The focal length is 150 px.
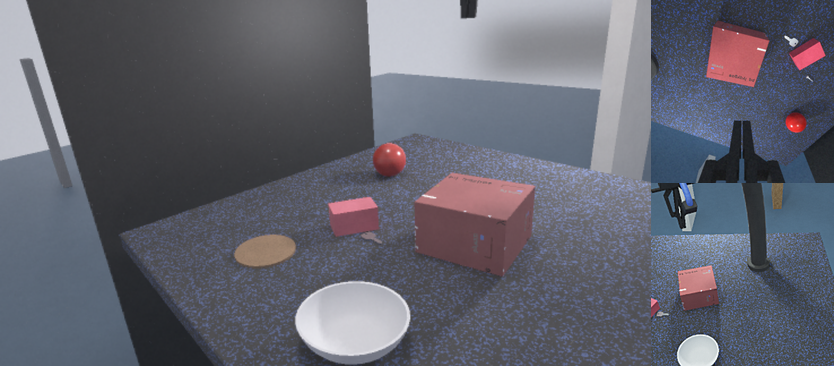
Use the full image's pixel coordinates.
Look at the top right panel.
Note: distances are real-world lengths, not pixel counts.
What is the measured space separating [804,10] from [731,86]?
281mm

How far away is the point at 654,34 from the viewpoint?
40.0 centimetres

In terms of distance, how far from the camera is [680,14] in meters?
0.376

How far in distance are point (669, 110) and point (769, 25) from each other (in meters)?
0.423

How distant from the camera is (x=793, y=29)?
39.7 centimetres

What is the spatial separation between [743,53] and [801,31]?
0.173 metres

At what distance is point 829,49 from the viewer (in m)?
0.426

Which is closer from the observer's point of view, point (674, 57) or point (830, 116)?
point (674, 57)

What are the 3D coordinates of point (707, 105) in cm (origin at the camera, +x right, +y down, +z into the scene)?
(-11.8, 4.6, 52.3)

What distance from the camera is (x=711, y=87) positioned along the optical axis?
0.486 metres

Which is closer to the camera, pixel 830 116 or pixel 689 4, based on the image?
pixel 689 4

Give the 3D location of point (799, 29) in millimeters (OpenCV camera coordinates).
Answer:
(145, -159, 398)

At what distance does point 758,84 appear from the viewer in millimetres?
483

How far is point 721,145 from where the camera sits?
1.715m

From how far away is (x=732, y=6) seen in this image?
0.367m

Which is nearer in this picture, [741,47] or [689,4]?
[741,47]

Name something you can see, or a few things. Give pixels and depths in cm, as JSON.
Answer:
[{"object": "block", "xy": [807, 53], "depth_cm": 39.3}, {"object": "ball", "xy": [796, 122], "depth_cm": 49.4}, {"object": "key", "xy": [791, 41], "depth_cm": 41.0}, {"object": "box", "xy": [736, 53], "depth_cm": 34.8}]

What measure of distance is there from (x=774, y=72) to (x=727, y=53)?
174 mm
